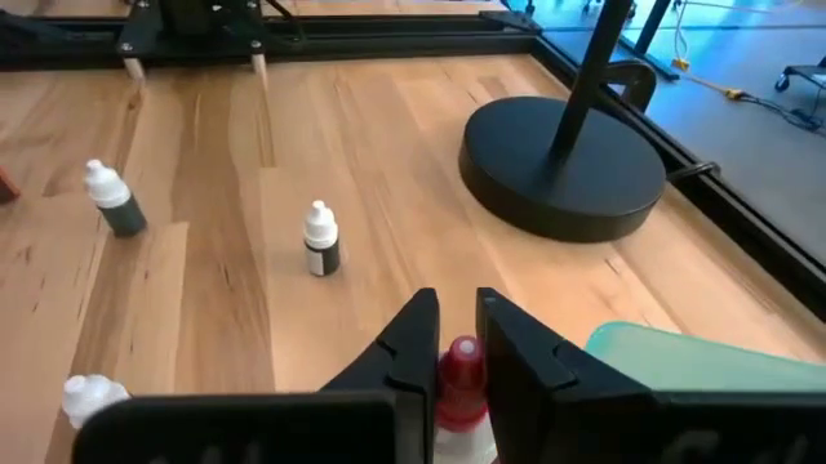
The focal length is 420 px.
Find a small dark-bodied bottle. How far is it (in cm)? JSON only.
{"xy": [112, 197], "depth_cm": 22.8}
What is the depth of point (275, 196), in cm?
28.3
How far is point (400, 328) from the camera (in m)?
0.08
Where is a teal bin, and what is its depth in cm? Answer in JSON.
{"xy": [673, 361], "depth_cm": 15.0}
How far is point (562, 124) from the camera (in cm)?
30.2
